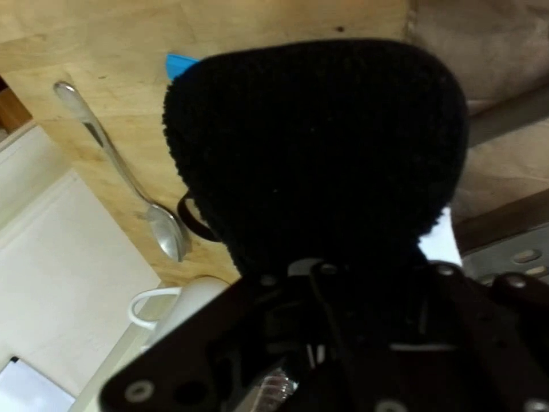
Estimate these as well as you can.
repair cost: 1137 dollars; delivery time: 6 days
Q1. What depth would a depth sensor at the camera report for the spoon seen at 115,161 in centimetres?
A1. Somewhere near 37.9 cm.

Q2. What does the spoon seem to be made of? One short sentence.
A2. The spoon seems to be made of metal.

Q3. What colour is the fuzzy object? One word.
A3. Black

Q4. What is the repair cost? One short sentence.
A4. The repair cost is 1137 dollars.

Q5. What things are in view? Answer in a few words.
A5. Spoon, mug, fuzzy dark object, wooden surface, gripper

